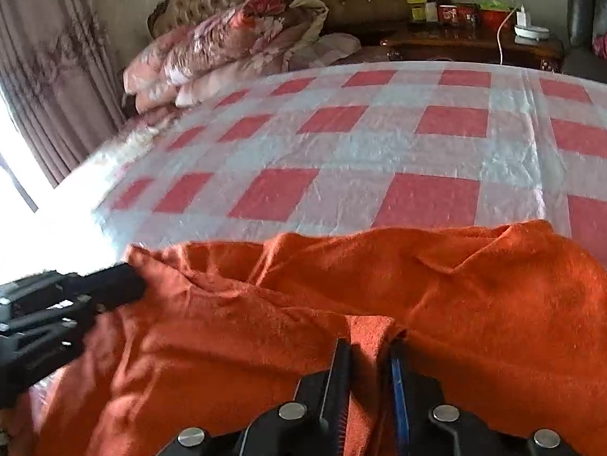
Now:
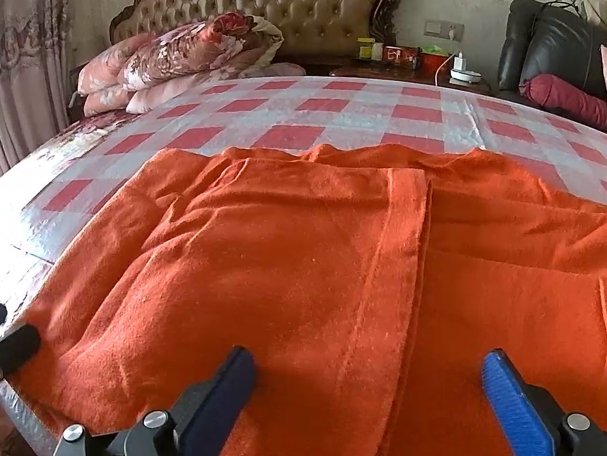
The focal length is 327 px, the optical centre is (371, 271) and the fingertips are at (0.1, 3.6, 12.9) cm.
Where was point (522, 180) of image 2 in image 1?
[583, 287]
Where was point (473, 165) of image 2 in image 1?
[506, 262]
